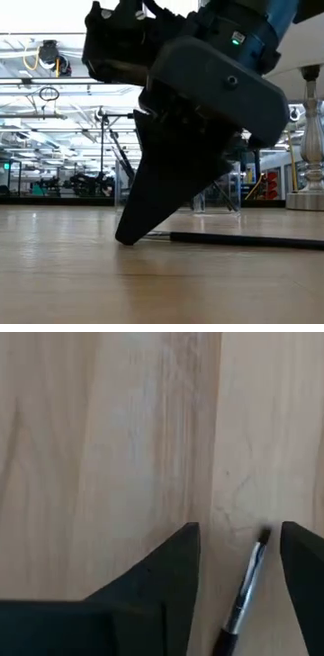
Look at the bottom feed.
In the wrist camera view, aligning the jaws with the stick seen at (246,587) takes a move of 0.1in right and 0.5in down.
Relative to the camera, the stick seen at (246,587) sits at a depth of 4.1in.
